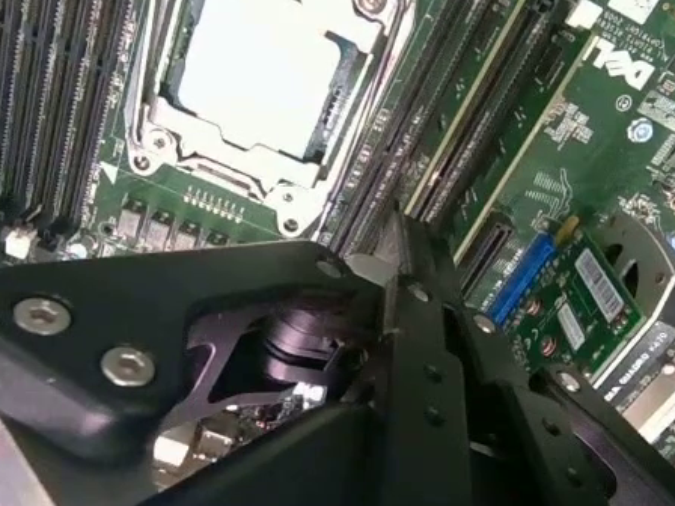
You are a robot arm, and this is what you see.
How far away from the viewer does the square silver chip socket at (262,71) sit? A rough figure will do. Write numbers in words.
Nineteen centimetres

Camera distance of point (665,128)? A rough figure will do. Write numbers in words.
Nineteen centimetres

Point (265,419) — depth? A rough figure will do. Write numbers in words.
Twenty-six centimetres

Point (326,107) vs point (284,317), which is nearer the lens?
Point (284,317)

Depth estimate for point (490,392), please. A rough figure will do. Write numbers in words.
Ten centimetres

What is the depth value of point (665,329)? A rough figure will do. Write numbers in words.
Fifteen centimetres

